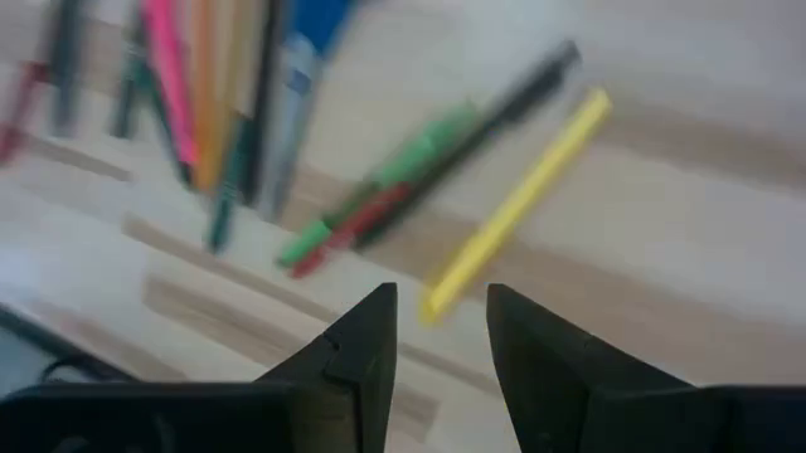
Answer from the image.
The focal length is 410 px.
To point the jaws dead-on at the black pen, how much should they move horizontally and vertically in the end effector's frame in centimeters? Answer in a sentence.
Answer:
The lateral and vertical move bringing the gripper in line with the black pen is 5.2 cm to the right and 5.0 cm up.
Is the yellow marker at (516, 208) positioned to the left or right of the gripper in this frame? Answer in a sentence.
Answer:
To line up with the yellow marker at (516, 208), the gripper must shift right.
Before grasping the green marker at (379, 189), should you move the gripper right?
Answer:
no
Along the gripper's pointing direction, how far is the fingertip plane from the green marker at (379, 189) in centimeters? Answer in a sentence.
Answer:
The fingertips would draw level with the green marker at (379, 189) after a forward move of 11.8 cm.
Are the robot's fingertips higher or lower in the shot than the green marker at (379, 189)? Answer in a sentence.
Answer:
The robot's fingertips are lower in the shot.
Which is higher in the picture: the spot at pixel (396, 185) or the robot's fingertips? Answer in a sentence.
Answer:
The spot at pixel (396, 185) is higher in the picture.
